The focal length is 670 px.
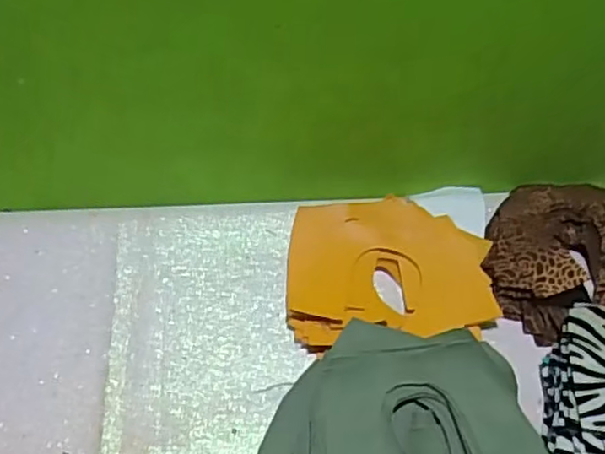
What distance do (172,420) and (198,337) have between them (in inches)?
3.11

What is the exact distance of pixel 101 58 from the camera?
0.58 m

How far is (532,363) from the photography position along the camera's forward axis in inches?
22.69

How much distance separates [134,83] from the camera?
1.990 feet

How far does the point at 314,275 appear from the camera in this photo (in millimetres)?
599

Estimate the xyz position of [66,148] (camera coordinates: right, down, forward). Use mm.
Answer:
(-219, -73, 619)

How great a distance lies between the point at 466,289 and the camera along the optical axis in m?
0.61

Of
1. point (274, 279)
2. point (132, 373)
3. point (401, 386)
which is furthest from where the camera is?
point (274, 279)

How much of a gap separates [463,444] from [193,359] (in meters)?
0.23

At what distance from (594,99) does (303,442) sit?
427 mm

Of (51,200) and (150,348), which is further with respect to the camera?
(51,200)

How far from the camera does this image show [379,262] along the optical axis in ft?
2.06

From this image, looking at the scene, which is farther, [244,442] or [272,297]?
[272,297]

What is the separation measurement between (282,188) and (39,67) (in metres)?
0.26

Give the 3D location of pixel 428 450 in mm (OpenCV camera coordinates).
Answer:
(91, 162, 482)

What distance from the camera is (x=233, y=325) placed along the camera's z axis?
588mm

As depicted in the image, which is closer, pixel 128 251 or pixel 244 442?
pixel 244 442

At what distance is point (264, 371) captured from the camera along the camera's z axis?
1.833 feet

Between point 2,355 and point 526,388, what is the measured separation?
44.3cm

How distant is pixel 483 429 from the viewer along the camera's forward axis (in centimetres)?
49.4

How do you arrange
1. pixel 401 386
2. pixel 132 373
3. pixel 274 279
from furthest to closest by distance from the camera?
1. pixel 274 279
2. pixel 132 373
3. pixel 401 386

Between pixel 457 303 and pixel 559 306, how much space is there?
0.303ft

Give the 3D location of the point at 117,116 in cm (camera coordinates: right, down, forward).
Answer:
(-17.1, -10.2, 61.7)
